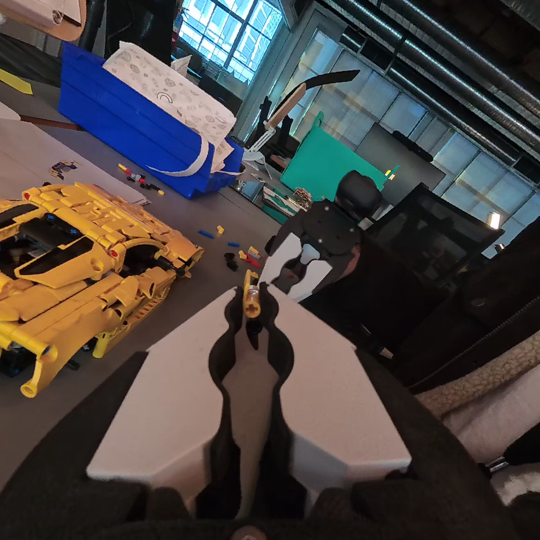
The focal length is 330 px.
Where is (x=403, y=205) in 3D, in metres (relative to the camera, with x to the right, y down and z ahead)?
(0.575, -0.259, 1.509)

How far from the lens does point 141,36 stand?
4.576ft

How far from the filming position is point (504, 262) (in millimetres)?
383

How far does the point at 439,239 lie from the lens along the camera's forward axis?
1300mm

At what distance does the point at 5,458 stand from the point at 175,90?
27.29 inches

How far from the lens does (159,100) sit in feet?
2.149

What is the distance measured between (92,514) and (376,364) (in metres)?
0.073

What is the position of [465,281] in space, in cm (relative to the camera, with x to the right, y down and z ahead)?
(24.6, 2.0, 42.9)

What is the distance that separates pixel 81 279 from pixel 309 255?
28.8 cm

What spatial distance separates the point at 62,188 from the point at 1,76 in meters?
0.505

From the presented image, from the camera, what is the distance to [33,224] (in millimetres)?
195

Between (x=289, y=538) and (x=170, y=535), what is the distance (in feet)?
0.060

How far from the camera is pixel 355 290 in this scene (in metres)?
0.509

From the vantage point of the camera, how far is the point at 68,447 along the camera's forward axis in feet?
0.202

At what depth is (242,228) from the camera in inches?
25.45

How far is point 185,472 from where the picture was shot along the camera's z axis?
6.0 cm

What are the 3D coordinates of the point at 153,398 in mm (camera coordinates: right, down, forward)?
(-28, 31, 74)
